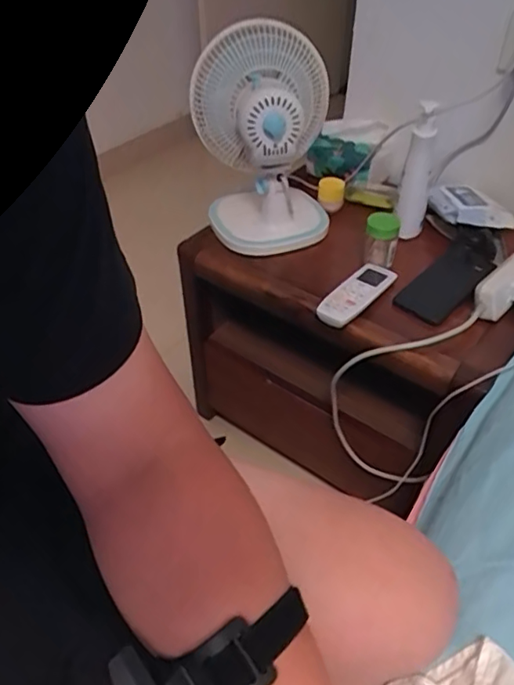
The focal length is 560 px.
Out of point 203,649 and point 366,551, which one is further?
point 366,551

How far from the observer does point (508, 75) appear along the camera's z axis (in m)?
0.865

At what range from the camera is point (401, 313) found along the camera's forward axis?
792mm

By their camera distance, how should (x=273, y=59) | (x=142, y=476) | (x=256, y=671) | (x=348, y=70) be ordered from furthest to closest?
1. (x=348, y=70)
2. (x=273, y=59)
3. (x=142, y=476)
4. (x=256, y=671)

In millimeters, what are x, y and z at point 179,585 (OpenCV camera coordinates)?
(-42, 132, 305)

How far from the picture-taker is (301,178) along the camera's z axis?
1063 mm

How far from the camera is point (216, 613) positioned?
299mm

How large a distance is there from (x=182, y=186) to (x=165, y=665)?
6.024ft

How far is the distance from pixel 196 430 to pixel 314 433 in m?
0.628

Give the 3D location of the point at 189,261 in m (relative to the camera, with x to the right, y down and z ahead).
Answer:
(-0.112, -0.134, 0.932)

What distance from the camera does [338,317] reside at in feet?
2.485

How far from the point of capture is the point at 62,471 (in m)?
0.327

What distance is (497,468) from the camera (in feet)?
1.840

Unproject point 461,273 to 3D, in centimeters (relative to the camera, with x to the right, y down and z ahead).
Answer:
(31.3, -10.6, 86.5)

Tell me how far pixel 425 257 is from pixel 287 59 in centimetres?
38.0

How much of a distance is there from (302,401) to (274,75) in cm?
50.9

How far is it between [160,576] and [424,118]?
728 millimetres

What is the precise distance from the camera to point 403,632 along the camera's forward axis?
34.5cm

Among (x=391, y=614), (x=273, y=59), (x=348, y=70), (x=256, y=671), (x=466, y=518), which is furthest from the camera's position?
(x=348, y=70)

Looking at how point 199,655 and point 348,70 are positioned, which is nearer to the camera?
point 199,655

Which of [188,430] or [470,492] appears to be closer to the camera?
[188,430]

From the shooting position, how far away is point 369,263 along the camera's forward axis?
85.4 centimetres

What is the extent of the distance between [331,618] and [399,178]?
75.4 centimetres
